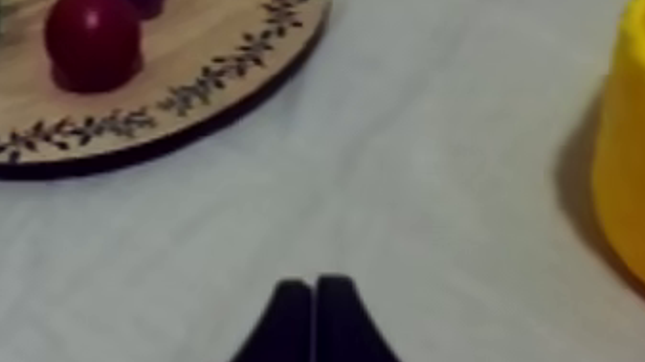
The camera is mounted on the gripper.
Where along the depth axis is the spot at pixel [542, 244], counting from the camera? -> 32.7 cm
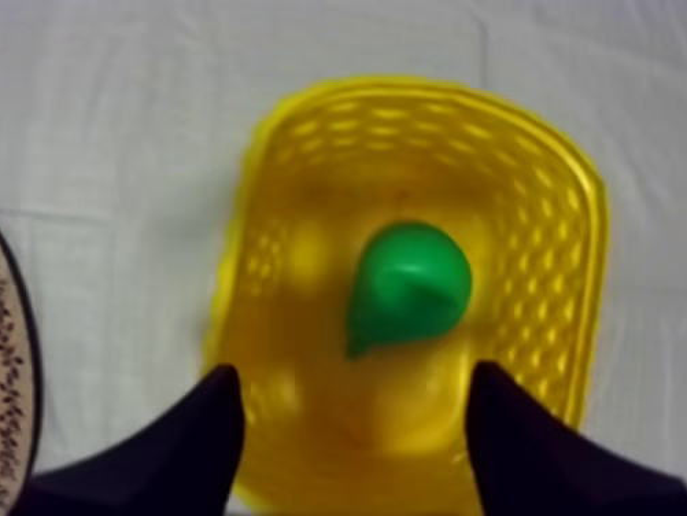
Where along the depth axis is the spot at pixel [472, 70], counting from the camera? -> 34.2 cm
